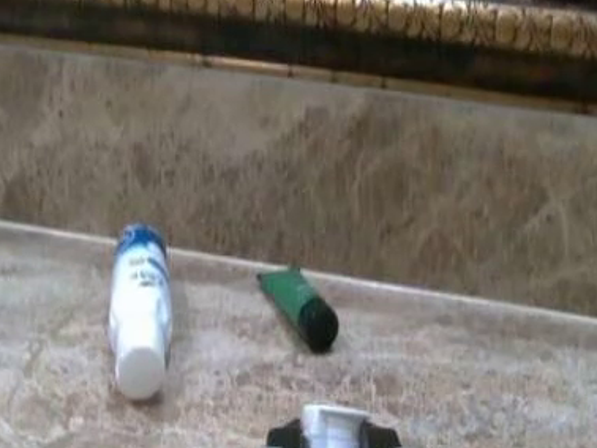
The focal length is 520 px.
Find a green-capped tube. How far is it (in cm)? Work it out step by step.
Pixel: (302, 309)
Endpoints: (285, 319), (316, 292)
Apparent size = sqrt((316 - 285)**2 + (319 - 292)**2) = 41 px
Physical size ~ 2.9 cm
Distance from the camera = focal length * physical size / apparent size = 520 * 2.9 / 41 = 36.8 cm
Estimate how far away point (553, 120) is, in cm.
39.7
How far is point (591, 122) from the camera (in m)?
0.394
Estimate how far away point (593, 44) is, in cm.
36.7
